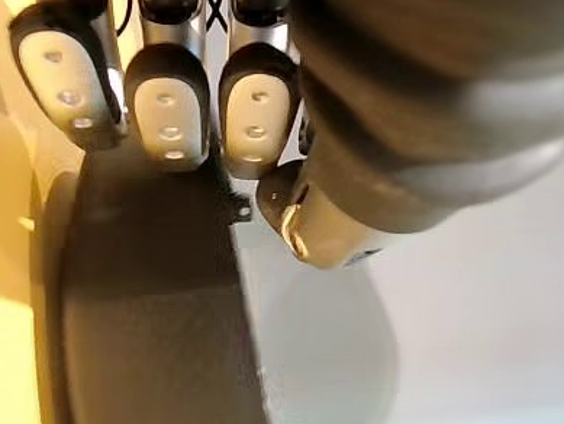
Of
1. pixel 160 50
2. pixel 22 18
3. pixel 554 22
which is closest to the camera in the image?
pixel 554 22

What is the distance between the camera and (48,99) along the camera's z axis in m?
0.089

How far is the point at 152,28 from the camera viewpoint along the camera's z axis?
0.100 meters

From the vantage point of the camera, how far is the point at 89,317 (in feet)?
0.282

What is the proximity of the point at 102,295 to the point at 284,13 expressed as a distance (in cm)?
7.4

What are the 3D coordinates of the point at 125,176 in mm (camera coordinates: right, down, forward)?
(-47, -11, 127)

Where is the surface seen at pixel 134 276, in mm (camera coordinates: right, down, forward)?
(-35, 15, 100)

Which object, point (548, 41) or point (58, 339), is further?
point (58, 339)

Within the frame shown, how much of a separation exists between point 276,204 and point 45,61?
6.6cm

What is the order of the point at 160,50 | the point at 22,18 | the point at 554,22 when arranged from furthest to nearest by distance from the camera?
the point at 160,50, the point at 22,18, the point at 554,22

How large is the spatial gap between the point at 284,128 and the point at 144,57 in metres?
0.039

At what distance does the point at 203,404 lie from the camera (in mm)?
88

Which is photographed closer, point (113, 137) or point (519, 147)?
point (519, 147)

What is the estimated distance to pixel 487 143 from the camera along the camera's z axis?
62 mm

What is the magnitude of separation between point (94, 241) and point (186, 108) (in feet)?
0.133

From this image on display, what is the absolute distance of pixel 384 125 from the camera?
0.062 meters

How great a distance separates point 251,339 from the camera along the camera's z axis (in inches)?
4.04

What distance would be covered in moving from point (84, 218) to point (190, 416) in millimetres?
56

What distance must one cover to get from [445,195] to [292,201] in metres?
0.045

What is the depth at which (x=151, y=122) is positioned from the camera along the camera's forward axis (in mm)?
109

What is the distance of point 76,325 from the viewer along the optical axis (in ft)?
0.273

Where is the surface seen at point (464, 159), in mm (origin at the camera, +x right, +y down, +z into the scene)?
(25, -7, 65)

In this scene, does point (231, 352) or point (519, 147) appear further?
point (231, 352)
